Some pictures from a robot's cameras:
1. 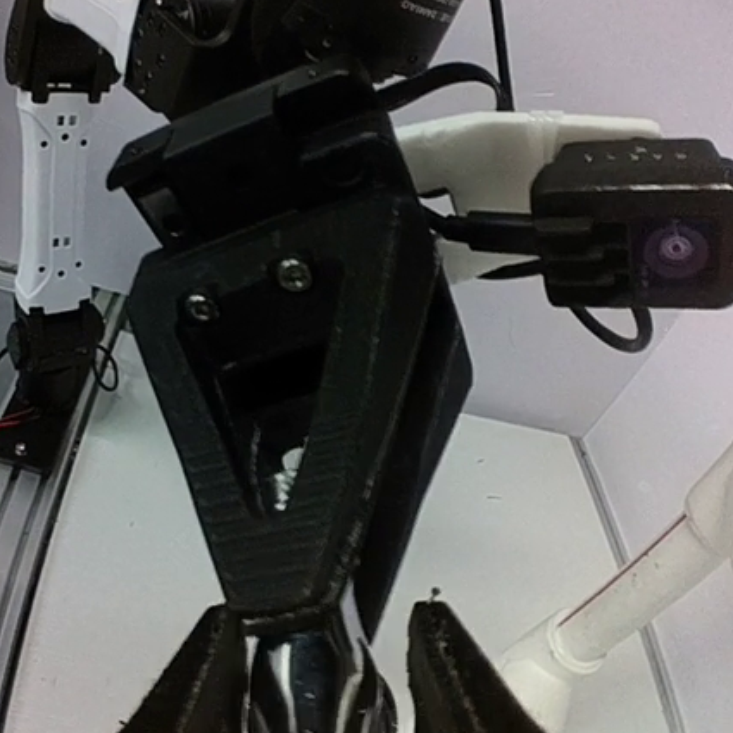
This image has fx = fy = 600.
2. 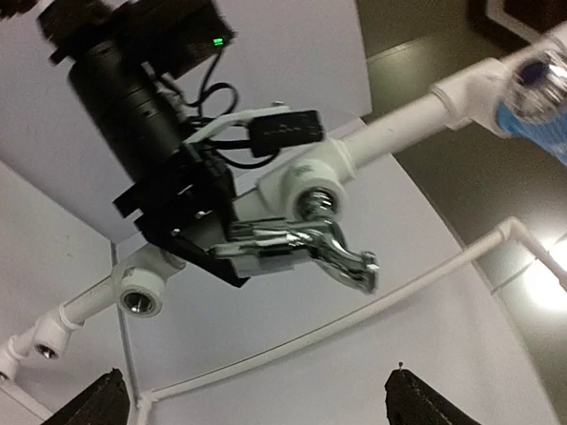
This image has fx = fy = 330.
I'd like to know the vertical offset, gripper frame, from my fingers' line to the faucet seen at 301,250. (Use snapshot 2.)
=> Up 0.7 centimetres.
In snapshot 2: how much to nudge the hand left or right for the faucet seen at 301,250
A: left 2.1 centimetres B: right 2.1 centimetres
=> B
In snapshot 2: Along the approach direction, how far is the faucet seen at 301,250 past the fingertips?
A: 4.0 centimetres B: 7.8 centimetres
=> B
